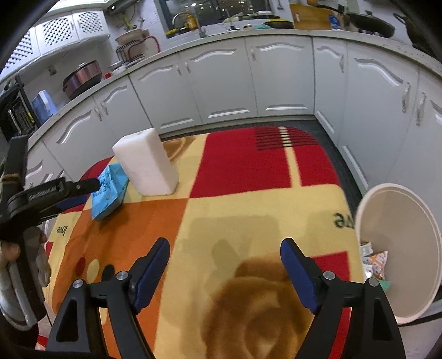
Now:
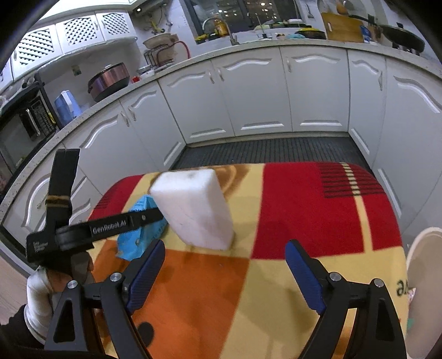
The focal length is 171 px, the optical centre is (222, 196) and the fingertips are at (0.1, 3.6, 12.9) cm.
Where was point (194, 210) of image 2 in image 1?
[141, 160]
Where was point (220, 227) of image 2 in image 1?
[163, 173]
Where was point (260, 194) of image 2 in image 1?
[201, 153]
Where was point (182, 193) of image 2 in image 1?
[132, 146]
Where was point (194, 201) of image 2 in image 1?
[140, 151]
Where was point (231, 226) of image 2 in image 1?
[176, 177]
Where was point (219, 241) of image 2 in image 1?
[163, 186]
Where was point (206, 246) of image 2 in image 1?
[154, 193]
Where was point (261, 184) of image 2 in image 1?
[203, 147]
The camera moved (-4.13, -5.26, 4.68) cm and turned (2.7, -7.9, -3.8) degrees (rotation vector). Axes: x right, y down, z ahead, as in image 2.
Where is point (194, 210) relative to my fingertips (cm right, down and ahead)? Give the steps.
Match in image 1: (141, 160)
Lens distortion: too large to triangulate
Depth by eye: about 13.7 cm
Right of the camera = (x - centre x) * depth / focal length = (194 - 222) * 13.7 / 171 = -2.2 cm
Down from the camera = (y - centre y) * depth / focal length = (210 - 196) * 13.7 / 171 = 1.1 cm
From the fingertips = (right, down, depth) - fingertips = (-2.2, 1.1, 13.7) - (0.1, 3.6, 12.9) = (-2.3, -2.5, 0.8) cm
If I closed now, would that point be between the fingertips? no
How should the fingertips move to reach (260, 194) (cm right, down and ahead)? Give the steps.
Match in image 1: (201, 153)
Lens distortion: small
With the camera's turn undone = (201, 153) rotated by (-2.7, 7.9, 3.8) degrees = (227, 161)
Parallax in x = 227 - 260 = -33 px
Pixels from centre = 227 - 222 = 5 px
Depth = (focal length * move right - pixels from centre * move ahead) / parallax = (171 * (-4.13) - 5 * 4.68) / (-33) = (-706.23 - 23.4) / (-33) = -729.63 / (-33) = 22.1 cm
Right of the camera = (x - centre x) * depth / focal length = (260 - 222) * 22.1 / 171 = 4.9 cm
Down from the camera = (y - centre y) * depth / focal length = (194 - 196) * 22.1 / 171 = -0.3 cm
From the fingertips = (right, down, depth) - fingertips = (4.9, -0.3, 22.1) - (0.1, 3.6, 12.9) = (4.8, -3.9, 9.2) cm
If I closed now, would that point be between the fingertips? no
